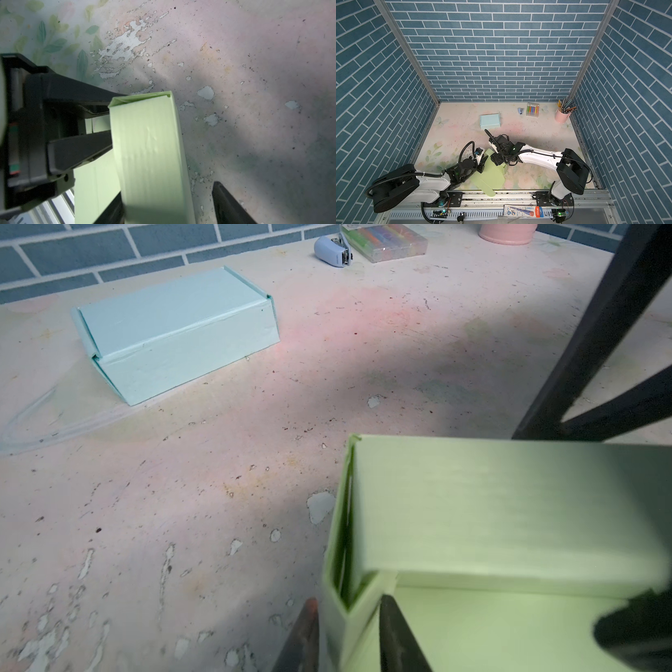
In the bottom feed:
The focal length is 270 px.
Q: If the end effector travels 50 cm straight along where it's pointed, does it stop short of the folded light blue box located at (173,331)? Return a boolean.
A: False
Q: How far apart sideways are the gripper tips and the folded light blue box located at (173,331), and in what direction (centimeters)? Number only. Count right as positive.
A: -14.2
